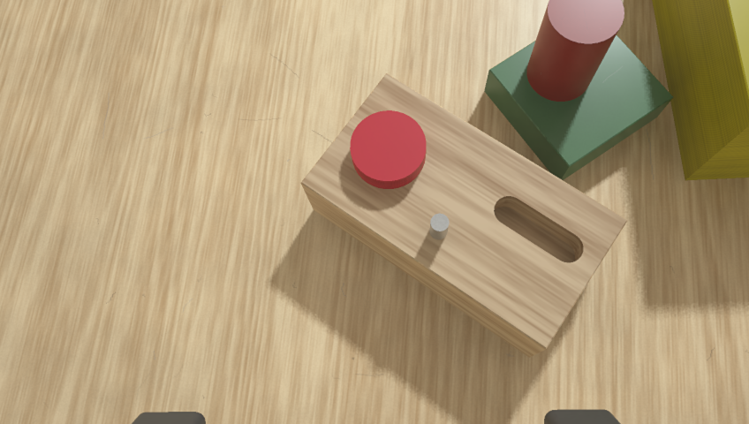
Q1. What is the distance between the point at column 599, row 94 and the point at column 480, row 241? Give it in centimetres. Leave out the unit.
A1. 10

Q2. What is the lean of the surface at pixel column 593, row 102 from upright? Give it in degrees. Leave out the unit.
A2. 90

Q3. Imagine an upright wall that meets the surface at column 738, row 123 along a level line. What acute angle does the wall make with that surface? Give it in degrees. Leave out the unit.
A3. 0

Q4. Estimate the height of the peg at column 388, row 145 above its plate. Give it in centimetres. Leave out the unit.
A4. 1

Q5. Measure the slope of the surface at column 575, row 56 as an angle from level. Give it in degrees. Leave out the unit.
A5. 90

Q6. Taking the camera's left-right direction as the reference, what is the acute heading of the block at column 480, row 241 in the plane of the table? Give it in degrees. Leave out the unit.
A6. 36

